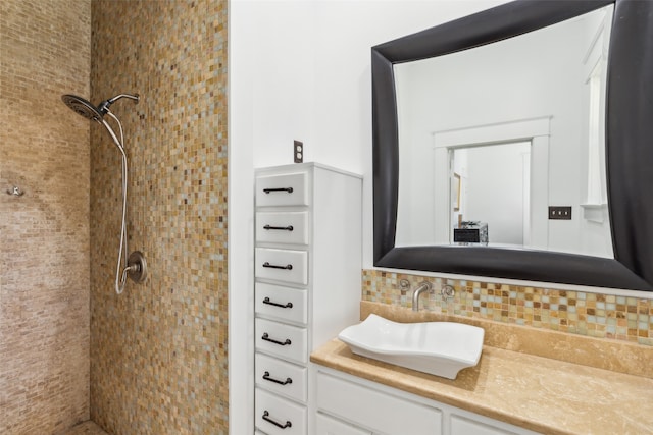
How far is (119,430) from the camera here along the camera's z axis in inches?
70.4

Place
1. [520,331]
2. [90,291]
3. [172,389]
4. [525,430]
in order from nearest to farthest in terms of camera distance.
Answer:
1. [525,430]
2. [520,331]
3. [172,389]
4. [90,291]

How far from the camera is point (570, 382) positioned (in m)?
1.03

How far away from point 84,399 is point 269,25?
7.85 ft

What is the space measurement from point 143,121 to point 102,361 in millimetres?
1428

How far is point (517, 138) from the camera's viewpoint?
4.15ft

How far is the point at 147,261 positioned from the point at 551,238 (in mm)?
1821

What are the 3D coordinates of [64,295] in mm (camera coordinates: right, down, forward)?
(-1533, 460, 1867)

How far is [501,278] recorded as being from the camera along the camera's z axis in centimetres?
128

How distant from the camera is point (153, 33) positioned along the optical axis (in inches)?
61.7

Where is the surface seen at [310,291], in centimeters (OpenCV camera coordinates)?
(-6, 29, 126)

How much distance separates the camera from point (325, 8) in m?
1.70

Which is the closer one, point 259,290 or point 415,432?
point 415,432

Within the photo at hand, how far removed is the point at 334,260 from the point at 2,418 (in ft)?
6.30

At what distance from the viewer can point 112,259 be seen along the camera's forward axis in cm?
183

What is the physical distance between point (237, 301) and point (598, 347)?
1.33 meters

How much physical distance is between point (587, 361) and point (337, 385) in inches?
35.2

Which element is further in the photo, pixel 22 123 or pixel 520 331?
pixel 22 123

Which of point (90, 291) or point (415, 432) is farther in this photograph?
point (90, 291)

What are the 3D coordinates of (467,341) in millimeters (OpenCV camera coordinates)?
(531, 468, 1197)

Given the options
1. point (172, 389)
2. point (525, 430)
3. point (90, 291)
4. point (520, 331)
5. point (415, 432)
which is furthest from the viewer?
point (90, 291)

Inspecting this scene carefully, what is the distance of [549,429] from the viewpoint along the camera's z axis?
81 centimetres

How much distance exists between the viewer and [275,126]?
1481mm
